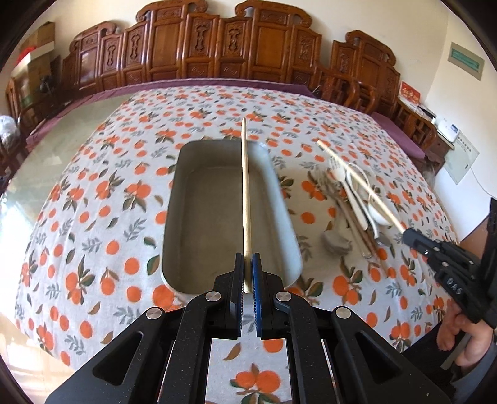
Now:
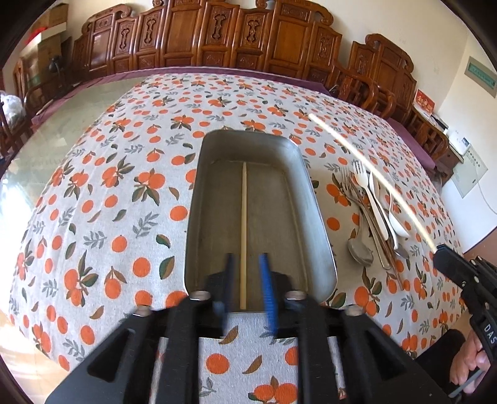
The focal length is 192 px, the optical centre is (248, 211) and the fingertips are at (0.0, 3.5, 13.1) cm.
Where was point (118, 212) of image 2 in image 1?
[111, 220]
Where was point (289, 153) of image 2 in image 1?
[260, 157]
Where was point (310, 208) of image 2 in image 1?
[279, 206]
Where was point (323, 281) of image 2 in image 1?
[293, 271]
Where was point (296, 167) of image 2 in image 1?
[267, 169]
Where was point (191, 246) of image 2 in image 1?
[171, 246]
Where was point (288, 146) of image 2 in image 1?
[259, 150]
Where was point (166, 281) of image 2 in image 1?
[152, 277]
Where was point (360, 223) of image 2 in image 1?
[336, 216]
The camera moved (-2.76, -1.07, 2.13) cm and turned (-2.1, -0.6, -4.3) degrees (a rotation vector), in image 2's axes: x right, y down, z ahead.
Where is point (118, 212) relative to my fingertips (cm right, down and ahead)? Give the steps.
In image 1: (111, 220)
Lens distortion: too large to triangulate
Depth by eye ≈ 19.6 cm
Right of the camera ≈ -16.0 cm
Down from the camera ≈ 0.1 cm
Offset = (right, down, depth) - fingertips = (-16.0, 0.1, 19.6) - (0.0, 3.5, 13.1) = (-16.0, -3.4, 6.5) cm
Would closing now pinch that exact spot? no
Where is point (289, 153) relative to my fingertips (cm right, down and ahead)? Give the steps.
In image 1: (260, 157)
Lens distortion: too large to triangulate
Depth by eye ≈ 24.7 cm
Right of the camera ≈ 5.6 cm
Down from the camera ≈ -7.8 cm
Offset = (right, down, depth) - fingertips = (5.6, -7.8, 24.7) - (0.0, 3.5, 13.1) = (5.6, -11.3, 11.6) cm
Would closing now pinch that exact spot? no
